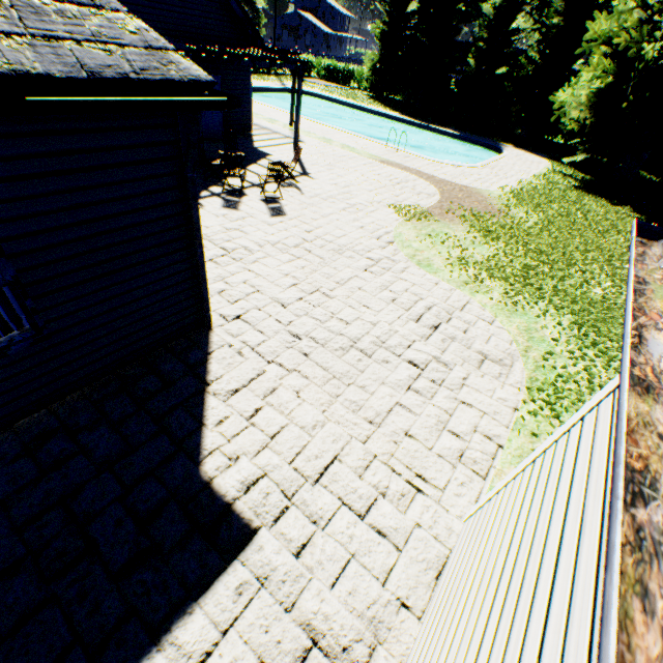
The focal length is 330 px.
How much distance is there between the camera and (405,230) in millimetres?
10086

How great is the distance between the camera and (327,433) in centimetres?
454

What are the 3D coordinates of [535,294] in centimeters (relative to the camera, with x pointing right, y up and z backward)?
(510, 92, -831)

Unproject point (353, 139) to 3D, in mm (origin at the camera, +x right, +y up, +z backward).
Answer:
(1228, 10597, -18281)

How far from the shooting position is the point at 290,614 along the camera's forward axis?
308 cm

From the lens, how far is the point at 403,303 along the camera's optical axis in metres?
7.16

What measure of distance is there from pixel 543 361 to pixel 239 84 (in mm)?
16098

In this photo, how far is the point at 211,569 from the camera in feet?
10.6

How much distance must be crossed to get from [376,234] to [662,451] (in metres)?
9.11

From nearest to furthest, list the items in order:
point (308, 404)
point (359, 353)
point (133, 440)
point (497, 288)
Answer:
point (133, 440) → point (308, 404) → point (359, 353) → point (497, 288)

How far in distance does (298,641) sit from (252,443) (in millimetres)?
1999

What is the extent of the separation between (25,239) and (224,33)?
14.6 meters

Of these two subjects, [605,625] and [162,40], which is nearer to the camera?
[605,625]

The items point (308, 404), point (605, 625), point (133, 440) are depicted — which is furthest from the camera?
point (308, 404)

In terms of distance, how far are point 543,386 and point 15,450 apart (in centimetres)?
758

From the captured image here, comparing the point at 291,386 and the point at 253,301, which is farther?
the point at 253,301

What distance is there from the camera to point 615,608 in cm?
58

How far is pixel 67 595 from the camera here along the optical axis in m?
2.96

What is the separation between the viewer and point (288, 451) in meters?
4.27

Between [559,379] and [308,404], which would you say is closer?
[308,404]

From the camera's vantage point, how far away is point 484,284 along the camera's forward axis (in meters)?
8.32

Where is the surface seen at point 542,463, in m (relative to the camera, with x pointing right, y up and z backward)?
(1.73, -1.08, -2.72)

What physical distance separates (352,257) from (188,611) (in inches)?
281
